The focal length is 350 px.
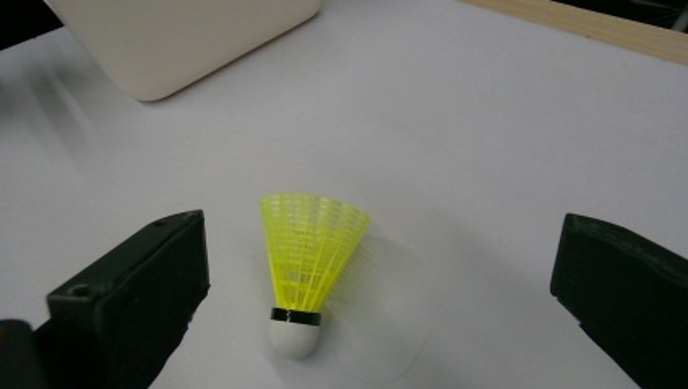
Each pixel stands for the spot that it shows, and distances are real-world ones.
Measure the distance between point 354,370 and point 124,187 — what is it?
0.23 metres

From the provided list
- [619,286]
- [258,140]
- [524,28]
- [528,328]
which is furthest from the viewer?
[524,28]

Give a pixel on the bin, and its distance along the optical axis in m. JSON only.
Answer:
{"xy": [177, 41], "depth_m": 0.317}

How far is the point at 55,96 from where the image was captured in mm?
377

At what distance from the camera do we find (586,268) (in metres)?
0.07

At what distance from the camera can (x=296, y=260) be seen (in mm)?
180

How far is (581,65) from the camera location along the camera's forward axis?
305 millimetres

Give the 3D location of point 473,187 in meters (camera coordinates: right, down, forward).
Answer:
(0.087, -0.005, 0.236)

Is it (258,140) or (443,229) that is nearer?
(443,229)

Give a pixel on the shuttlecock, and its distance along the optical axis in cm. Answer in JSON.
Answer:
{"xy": [310, 268], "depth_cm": 18.0}

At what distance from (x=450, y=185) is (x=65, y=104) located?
0.40 meters

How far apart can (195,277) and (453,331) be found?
0.499 ft

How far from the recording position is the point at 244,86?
1.131 feet

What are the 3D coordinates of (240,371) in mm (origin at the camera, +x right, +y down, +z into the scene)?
(-54, 95, 186)

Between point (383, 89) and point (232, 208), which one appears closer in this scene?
point (232, 208)

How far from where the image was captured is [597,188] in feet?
0.73

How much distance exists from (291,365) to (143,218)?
0.16 metres

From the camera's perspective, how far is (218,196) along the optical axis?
0.26 m

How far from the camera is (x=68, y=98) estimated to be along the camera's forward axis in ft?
1.22
